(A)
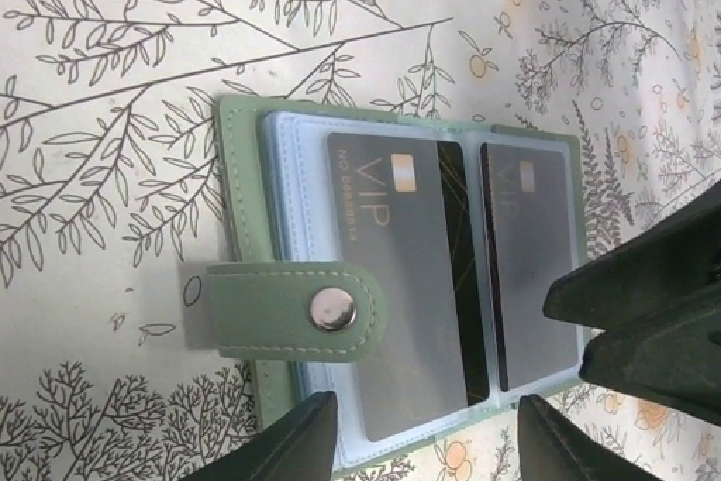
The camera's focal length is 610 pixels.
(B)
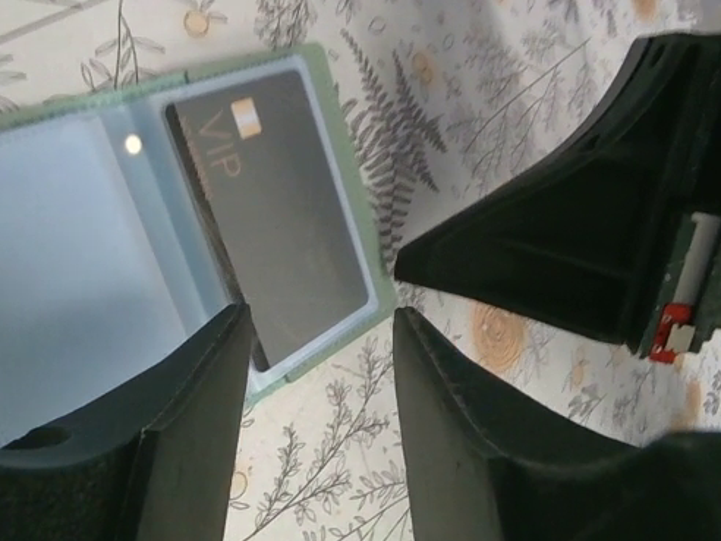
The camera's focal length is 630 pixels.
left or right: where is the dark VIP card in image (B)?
left
